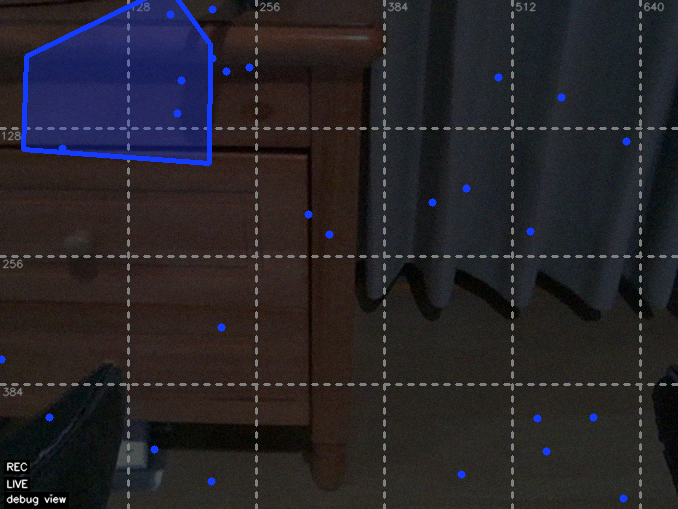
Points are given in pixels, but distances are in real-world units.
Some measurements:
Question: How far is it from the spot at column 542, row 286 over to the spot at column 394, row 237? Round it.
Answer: About 34 centimeters

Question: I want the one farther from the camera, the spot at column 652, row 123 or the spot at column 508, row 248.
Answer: The spot at column 508, row 248

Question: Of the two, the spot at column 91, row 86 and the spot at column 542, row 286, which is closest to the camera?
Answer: The spot at column 91, row 86

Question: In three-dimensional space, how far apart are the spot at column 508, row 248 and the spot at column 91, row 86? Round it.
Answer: About 60 centimeters

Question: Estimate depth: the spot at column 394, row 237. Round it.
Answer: About 89 centimeters

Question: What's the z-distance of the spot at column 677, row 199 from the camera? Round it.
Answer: About 84 centimeters

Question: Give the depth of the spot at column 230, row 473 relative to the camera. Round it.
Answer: About 75 centimeters

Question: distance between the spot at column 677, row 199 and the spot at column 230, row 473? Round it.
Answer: About 65 centimeters

